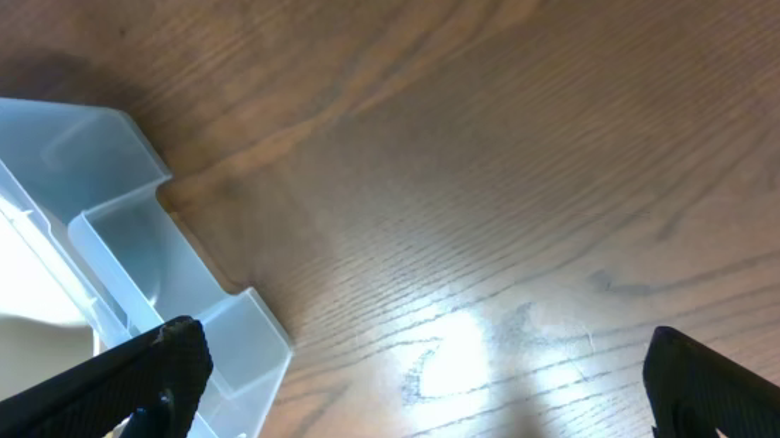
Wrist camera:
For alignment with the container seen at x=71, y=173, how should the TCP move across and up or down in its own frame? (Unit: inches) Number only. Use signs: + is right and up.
(-8.3, -1.2)

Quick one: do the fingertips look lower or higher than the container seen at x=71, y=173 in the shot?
lower

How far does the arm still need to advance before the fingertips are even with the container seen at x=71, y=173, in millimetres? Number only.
179

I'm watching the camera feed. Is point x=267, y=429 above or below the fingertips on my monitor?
below

